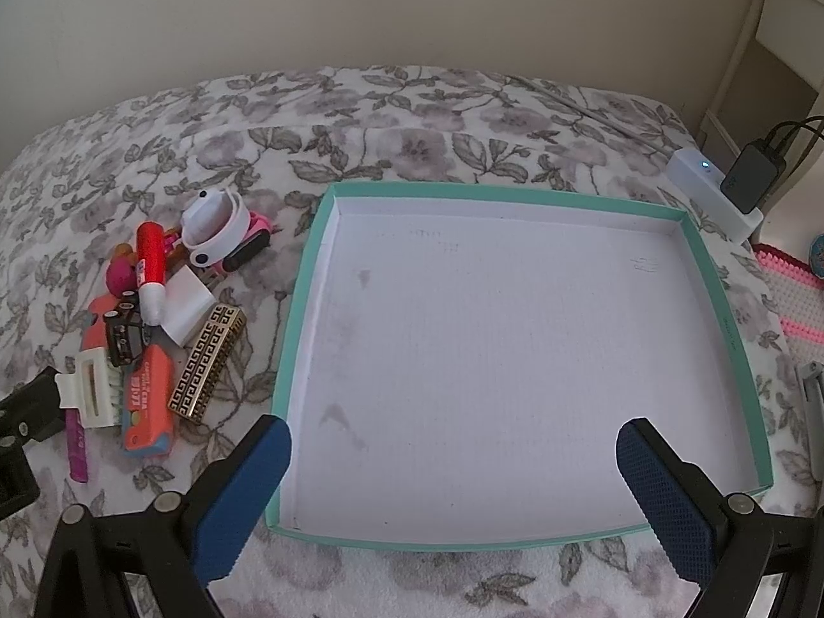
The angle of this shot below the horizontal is 59°.
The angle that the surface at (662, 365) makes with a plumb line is 90°.
